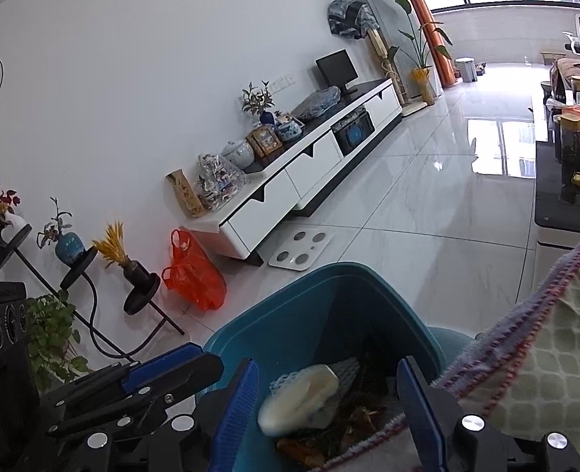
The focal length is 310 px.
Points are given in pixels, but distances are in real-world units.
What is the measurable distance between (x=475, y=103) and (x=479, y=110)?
8.78 inches

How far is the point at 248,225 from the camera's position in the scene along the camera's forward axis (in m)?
1.52

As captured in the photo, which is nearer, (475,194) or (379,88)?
(475,194)

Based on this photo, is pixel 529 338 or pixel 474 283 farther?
pixel 474 283

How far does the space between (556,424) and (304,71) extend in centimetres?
247.8

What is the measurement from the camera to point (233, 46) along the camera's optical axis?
1.72 metres

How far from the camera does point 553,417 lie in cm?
6.2

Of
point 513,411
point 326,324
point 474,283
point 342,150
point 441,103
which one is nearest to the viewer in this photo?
point 513,411

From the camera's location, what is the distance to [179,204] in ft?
5.22

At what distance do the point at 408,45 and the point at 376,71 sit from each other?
45.0 centimetres

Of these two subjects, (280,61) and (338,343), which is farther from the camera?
(280,61)

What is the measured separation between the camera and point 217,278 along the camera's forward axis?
5.114 feet

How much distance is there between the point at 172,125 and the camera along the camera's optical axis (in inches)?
60.18

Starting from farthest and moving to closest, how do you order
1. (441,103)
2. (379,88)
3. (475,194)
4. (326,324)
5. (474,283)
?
(441,103) > (379,88) > (475,194) > (474,283) > (326,324)

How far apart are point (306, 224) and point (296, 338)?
1.44m

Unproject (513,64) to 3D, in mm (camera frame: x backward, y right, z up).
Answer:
(-2834, 2849, 2527)

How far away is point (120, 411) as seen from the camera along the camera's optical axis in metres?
0.12

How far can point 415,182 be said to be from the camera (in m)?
1.60

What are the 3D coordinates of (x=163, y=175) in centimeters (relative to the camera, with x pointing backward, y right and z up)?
(-152.1, -67.8, 33.8)

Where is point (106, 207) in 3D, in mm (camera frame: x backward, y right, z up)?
(-1320, -911, 174)

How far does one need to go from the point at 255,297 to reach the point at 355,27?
2508 millimetres

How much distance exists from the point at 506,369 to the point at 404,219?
4.543ft

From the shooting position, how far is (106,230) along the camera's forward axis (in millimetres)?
1319
